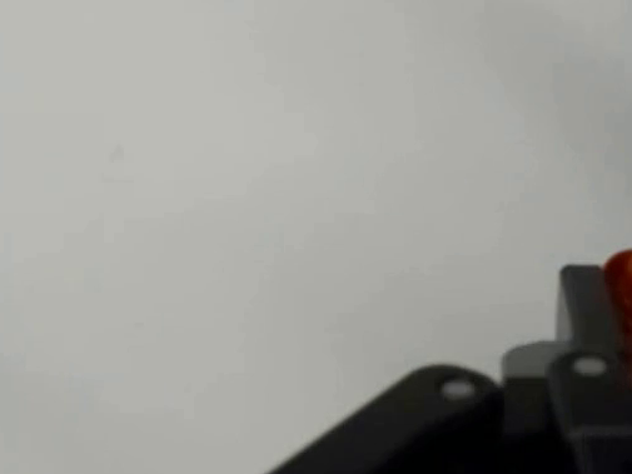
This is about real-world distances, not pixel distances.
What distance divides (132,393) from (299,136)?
0.12 m

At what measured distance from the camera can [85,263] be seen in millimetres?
365

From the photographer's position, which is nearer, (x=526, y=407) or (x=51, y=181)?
(x=526, y=407)

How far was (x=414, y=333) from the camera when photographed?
32.1cm

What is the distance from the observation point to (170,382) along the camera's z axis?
0.36 meters

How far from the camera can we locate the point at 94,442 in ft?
1.23

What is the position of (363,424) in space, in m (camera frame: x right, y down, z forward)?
(0.006, 0.023, 0.113)

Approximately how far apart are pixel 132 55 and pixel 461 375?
25.5 centimetres

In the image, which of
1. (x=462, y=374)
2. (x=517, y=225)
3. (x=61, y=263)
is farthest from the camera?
(x=61, y=263)

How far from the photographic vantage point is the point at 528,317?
306 mm

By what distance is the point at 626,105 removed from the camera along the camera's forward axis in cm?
28.5

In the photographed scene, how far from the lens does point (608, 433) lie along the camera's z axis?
10.0 cm

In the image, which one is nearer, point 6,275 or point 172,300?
point 172,300

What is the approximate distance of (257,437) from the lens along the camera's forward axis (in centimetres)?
34.9

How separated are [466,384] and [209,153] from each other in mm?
234

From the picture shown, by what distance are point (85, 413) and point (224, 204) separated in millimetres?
101

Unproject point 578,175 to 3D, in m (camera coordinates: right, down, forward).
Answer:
(0.086, -0.020, 0.294)

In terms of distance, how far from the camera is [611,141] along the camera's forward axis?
288mm

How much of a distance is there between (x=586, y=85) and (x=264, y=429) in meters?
0.17

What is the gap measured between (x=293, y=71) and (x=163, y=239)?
0.08m

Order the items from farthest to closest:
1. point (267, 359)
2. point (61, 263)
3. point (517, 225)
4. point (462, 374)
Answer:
point (61, 263) → point (267, 359) → point (517, 225) → point (462, 374)

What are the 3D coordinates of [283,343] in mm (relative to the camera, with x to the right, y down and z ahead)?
(-11, 39, 340)
